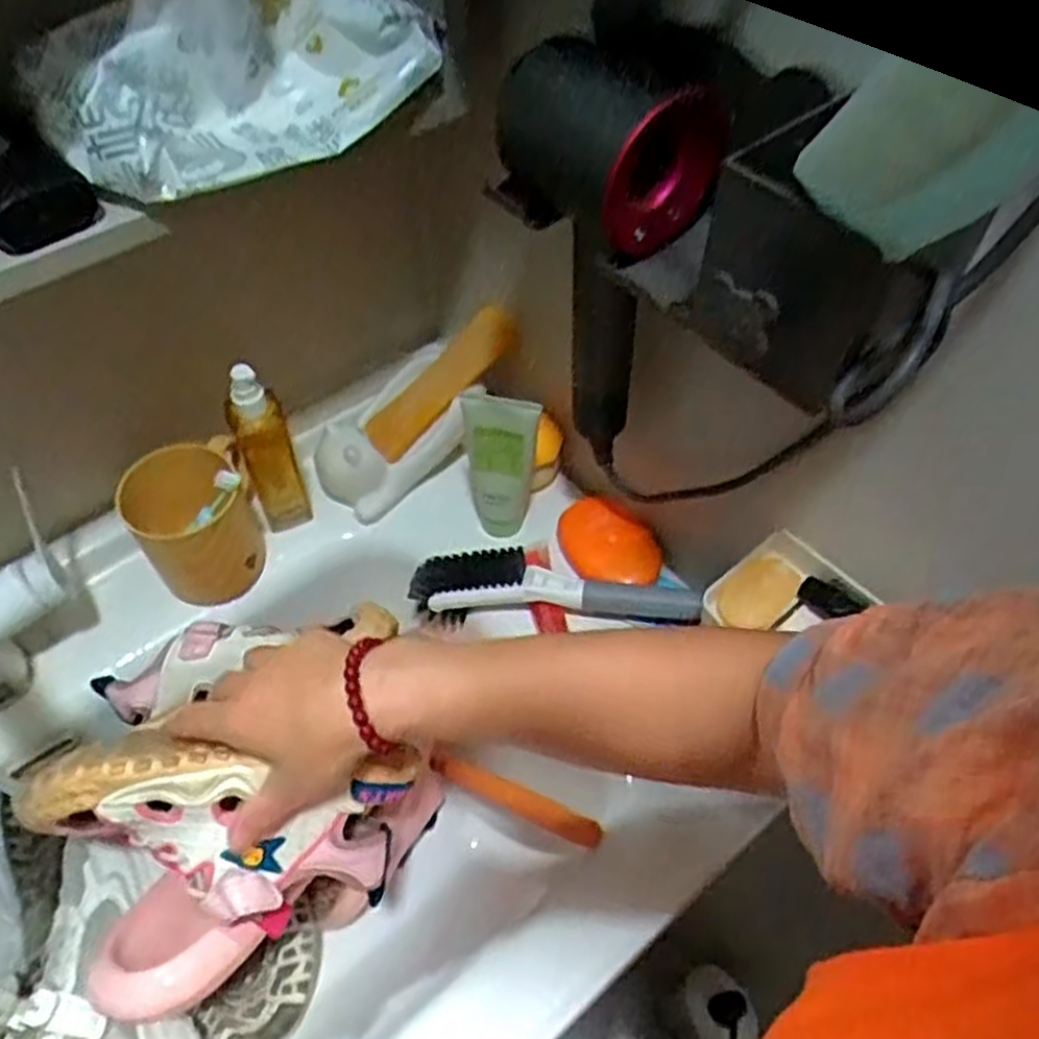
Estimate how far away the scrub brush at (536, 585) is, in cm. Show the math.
Opposite edges: (409, 583), (700, 594)
True size parallel to the image plane ≈ 22.3 cm
Size in pixels = √((700 − 409)² + (594 − 583)²) = 291 px
Focal length ≈ 820 px
Depth = focal length × true size / size in pixels = 820 × 22.3 / 291 = 62.8 cm
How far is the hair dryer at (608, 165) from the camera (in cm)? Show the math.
Opposite edges: (497, 103), (714, 193)
True size parallel to the image plane ≈ 13.6 cm
Size in pixels = √((714 − 497)² + (193 − 103)²) = 235 px
Depth = focal length × true size / size in pixels = 820 × 13.6 / 235 = 47.5 cm
